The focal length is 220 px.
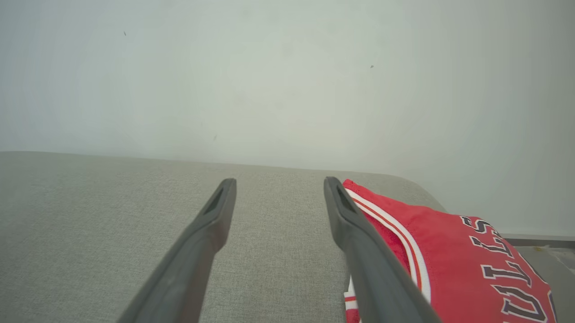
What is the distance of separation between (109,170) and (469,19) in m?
0.790

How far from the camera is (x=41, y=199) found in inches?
12.40

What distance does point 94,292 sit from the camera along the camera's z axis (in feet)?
0.692

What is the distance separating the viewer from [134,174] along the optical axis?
397mm

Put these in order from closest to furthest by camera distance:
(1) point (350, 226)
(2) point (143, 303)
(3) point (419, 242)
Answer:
(2) point (143, 303)
(1) point (350, 226)
(3) point (419, 242)

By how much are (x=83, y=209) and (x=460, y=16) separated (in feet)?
2.537

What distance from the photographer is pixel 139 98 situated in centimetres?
55.3

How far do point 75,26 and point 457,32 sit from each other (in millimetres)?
855

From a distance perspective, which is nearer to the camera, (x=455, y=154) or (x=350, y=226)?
(x=350, y=226)

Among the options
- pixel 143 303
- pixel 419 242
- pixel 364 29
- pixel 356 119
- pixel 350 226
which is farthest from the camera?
pixel 356 119

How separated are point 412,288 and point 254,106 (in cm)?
54.8

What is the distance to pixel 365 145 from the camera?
587 millimetres

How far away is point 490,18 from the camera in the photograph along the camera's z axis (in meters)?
0.440

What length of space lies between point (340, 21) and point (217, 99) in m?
0.330

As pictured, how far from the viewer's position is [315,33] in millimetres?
471

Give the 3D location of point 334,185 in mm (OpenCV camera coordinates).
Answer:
(22, 3, 106)

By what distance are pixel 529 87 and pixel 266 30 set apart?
2.096ft

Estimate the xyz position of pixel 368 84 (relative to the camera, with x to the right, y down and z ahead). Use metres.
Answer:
(0.189, -0.224, 0.517)

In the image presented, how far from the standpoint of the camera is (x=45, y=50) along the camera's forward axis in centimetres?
49.8

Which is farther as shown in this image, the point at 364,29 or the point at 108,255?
the point at 364,29

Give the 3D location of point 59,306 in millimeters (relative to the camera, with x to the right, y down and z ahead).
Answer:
(-220, 123, 197)

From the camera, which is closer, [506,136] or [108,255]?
[108,255]

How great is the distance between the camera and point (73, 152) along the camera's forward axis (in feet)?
2.067
